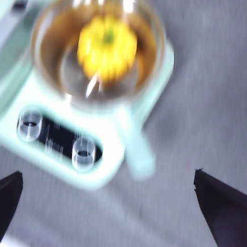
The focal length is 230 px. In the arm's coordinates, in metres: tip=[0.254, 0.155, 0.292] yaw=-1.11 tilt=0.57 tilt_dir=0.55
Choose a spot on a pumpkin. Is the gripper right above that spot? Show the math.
Pumpkin: pixel (107, 47)
Going straight down, the gripper lands at: (115, 172)
Offset right in the image ≈ -0.010 m
Offset up in the image ≈ 0.157 m
Image right, in the arm's axes = (cos(yaw), sin(yaw)) = (cos(-1.11), sin(-1.11)) = (0.445, -0.896)
Image up, in the arm's axes = (-sin(yaw), cos(yaw)) = (0.896, 0.445)
Move = offset right × image right + offset up × image up = -0.010 × (0.445, -0.896) + 0.157 × (0.896, 0.445) = (0.136, 0.079) m
New position = tip + move = (0.254, 0.155) + (0.136, 0.079) = (0.390, 0.234) m
Length of the move = √(0.136² + 0.079²) = 0.157 m
Lined up (within 0.02 m)? 0.157 ≥ 0.02, so no
